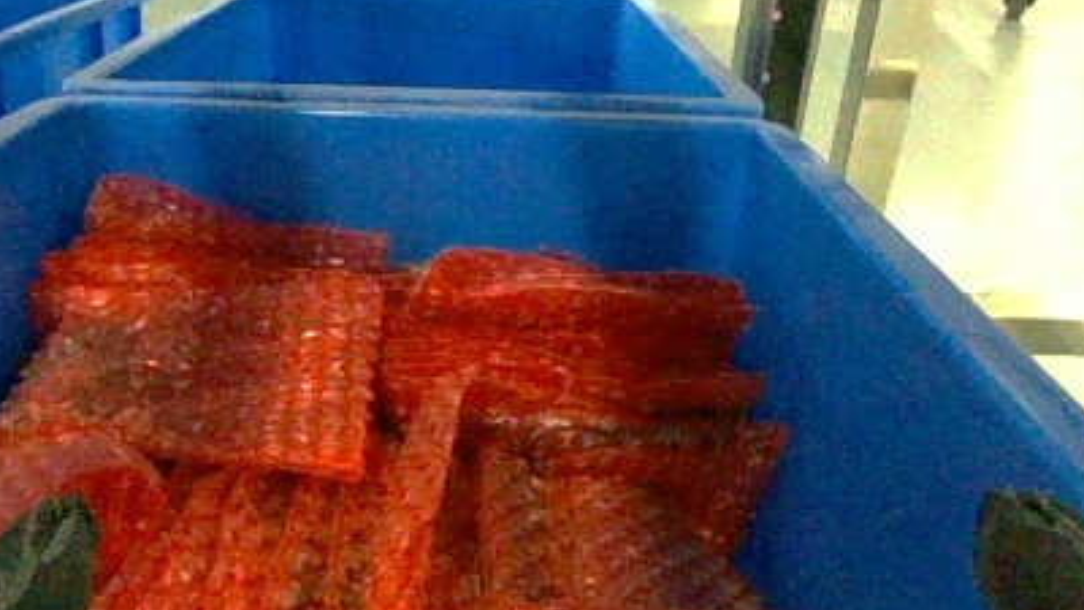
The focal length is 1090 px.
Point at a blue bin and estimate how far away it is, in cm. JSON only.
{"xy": [310, 42], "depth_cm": 96.2}
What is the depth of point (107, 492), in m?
0.318
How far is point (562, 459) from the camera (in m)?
0.404
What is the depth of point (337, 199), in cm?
52.2
